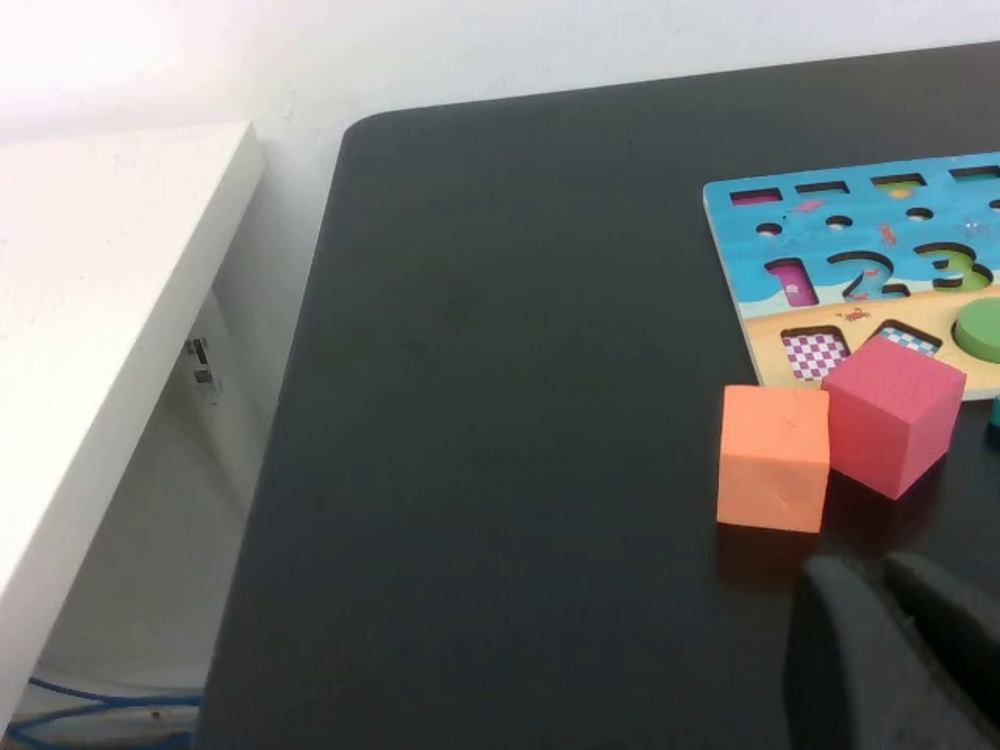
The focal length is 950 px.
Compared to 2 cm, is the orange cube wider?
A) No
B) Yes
B
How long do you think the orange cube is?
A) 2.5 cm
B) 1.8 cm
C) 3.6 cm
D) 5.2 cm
D
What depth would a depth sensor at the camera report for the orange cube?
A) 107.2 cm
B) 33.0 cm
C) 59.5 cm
B
